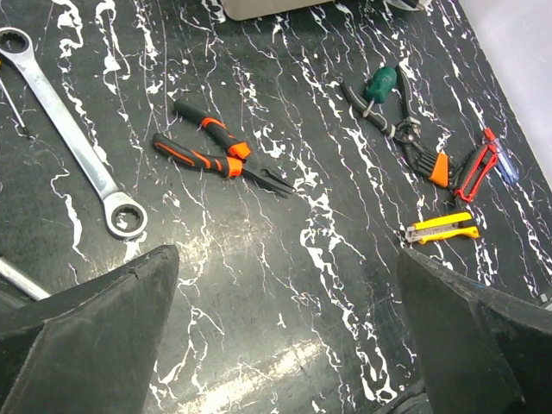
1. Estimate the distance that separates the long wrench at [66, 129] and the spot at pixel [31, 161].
As the crow flies, the long wrench at [66, 129] to the spot at pixel [31, 161] is 0.042 m.
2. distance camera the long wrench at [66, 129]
The long wrench at [66, 129] sits 0.357 m from the camera.
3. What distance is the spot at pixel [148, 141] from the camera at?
From the viewpoint of this photo, the spot at pixel [148, 141] is 0.392 m away.
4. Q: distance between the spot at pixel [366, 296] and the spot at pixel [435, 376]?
The actual distance between the spot at pixel [366, 296] and the spot at pixel [435, 376] is close to 0.342 m.
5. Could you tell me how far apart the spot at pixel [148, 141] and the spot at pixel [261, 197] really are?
The spot at pixel [261, 197] lies at a distance from the spot at pixel [148, 141] of about 0.133 m.
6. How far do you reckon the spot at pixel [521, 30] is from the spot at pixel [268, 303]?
Straight-line distance, the spot at pixel [521, 30] to the spot at pixel [268, 303]: 0.718 m.
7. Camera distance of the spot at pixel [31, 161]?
The spot at pixel [31, 161] has a depth from the camera of 0.342 m.
